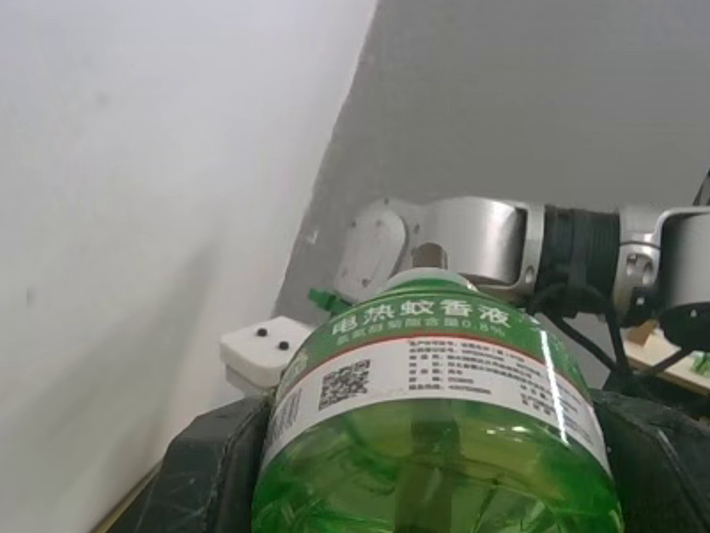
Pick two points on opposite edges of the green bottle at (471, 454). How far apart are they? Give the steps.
Actual size: about 4.0 cm
Edges: (254, 507), (597, 424)
Apparent size = sqrt((597 - 254)^2 + (507 - 424)^2) = 353 px
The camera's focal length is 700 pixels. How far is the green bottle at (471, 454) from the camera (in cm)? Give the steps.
Depth = focal length * actual size / apparent size = 700 * 4.0 / 353 = 7.9 cm
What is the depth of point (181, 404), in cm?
50.3
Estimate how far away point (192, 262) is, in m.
0.403
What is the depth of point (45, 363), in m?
0.270
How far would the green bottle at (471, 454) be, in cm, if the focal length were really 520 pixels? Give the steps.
Depth = focal length * actual size / apparent size = 520 * 4.0 / 353 = 5.9 cm
